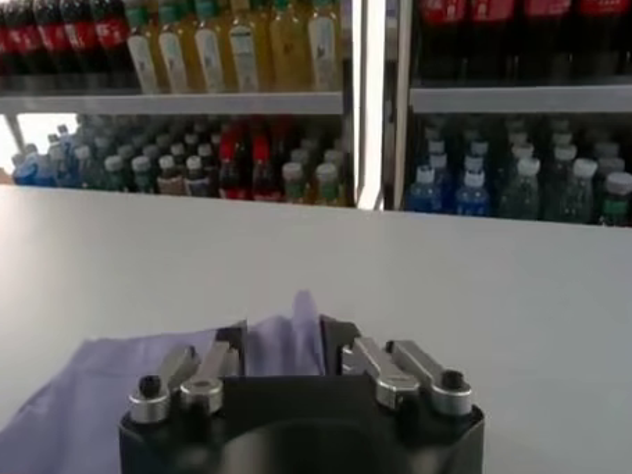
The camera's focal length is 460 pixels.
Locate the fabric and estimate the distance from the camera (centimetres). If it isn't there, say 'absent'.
x=63, y=406, 20 cm
